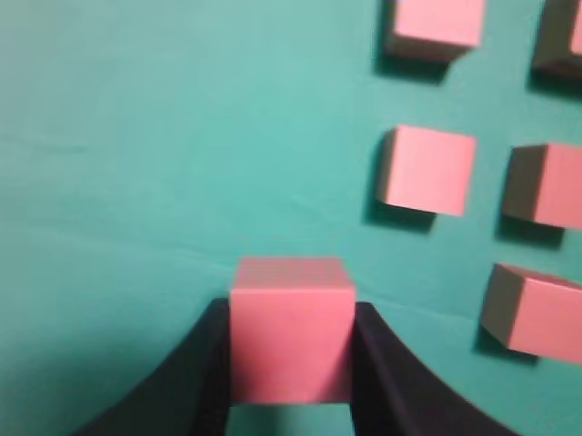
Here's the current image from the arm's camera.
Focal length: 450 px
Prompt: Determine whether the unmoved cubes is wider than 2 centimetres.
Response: yes

